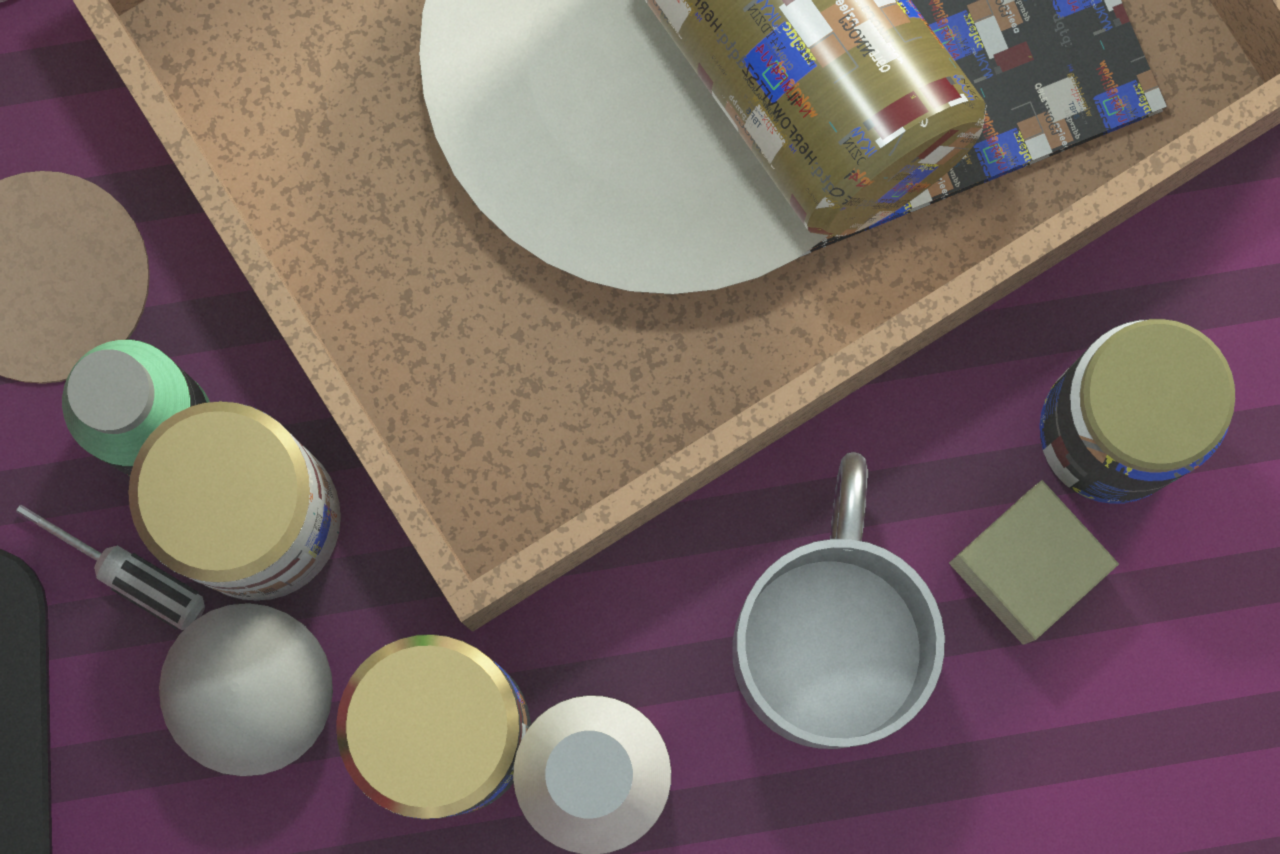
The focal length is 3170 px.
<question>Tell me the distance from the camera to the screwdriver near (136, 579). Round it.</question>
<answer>The z-distance from the camera to the screwdriver near (136, 579) is 4 ft.</answer>
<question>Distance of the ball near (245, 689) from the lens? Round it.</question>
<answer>Measured from the camera, the ball near (245, 689) is 4 ft away.</answer>
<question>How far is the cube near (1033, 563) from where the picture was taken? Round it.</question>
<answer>The distance from the camera to the cube near (1033, 563) comes out to 4 ft.</answer>
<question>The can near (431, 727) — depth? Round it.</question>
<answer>The estimated depth of the can near (431, 727) from the camera is 4 ft.</answer>
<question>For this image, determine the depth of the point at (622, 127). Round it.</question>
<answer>From where the picture was taken, the point at (622, 127) is about 4 ft away.</answer>
